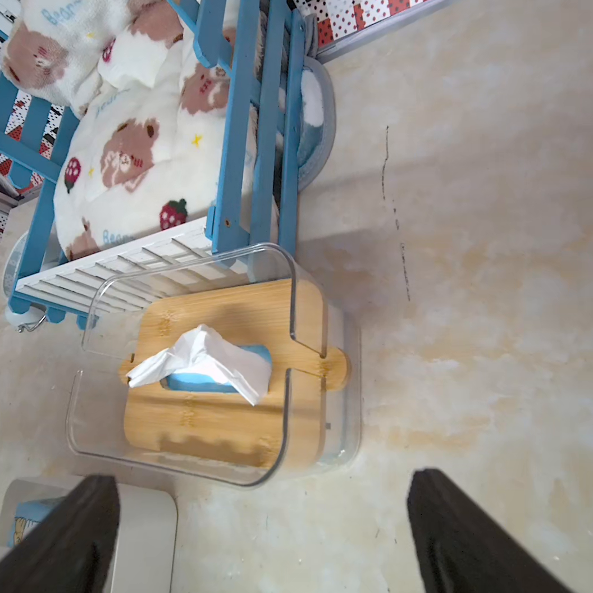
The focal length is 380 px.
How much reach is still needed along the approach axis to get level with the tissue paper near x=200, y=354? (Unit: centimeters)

13.1 cm

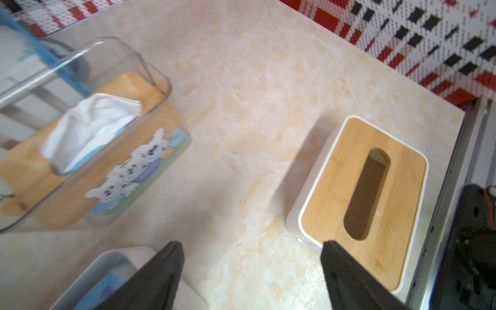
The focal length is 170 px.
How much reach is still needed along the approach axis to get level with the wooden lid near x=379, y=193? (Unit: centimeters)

10.4 cm

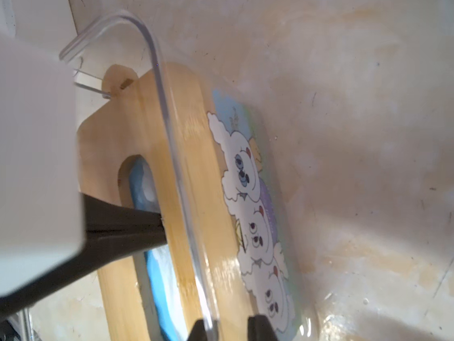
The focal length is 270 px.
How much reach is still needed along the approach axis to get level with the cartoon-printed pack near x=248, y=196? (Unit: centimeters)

6.5 cm

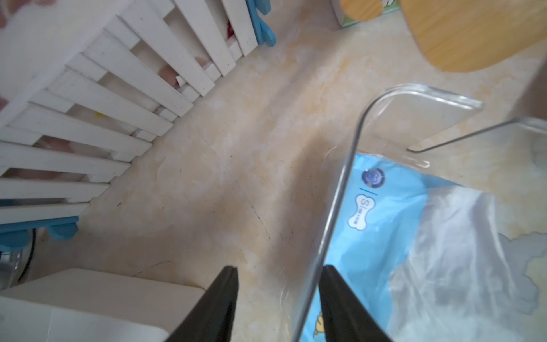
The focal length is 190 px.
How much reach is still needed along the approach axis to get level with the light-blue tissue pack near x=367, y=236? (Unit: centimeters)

2.7 cm

